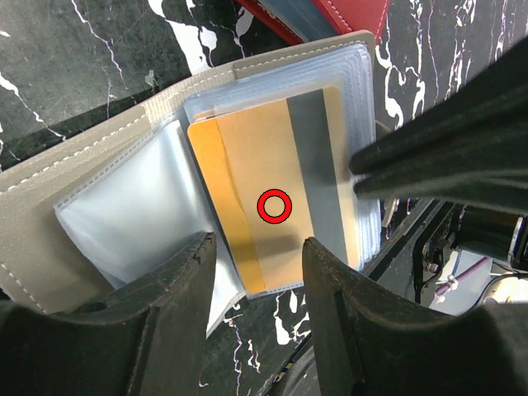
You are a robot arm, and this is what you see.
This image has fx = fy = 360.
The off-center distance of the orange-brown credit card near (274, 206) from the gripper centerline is 7mm right.
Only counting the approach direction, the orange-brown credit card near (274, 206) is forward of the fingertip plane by 7mm.
